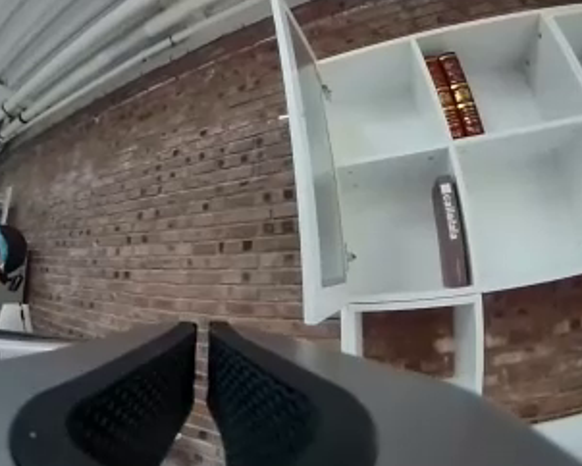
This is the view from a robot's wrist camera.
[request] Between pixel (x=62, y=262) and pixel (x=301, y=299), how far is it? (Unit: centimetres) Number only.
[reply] 151
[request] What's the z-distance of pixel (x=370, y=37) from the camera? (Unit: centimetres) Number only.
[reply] 105
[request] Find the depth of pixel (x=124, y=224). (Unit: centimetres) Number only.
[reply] 133
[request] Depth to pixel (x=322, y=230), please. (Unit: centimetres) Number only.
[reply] 48
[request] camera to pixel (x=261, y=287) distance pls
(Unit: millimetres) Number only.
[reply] 1081
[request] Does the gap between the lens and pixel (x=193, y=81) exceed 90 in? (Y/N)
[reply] N.
